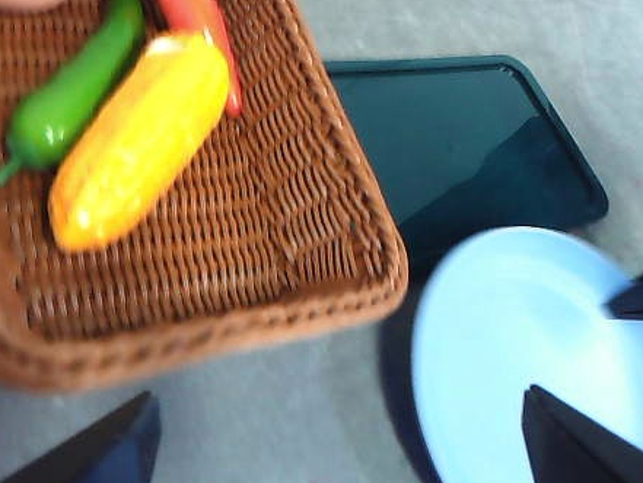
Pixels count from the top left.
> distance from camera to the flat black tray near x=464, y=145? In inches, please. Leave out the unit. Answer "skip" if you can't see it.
19.5
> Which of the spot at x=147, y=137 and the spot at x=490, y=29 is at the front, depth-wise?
spot at x=147, y=137
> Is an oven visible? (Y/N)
N.
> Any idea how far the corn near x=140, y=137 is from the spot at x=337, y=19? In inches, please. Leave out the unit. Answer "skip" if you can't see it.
9.9
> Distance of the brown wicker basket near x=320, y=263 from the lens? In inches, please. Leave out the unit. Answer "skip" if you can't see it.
13.7
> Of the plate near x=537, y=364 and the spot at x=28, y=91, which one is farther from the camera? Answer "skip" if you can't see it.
plate near x=537, y=364
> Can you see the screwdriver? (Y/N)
N.
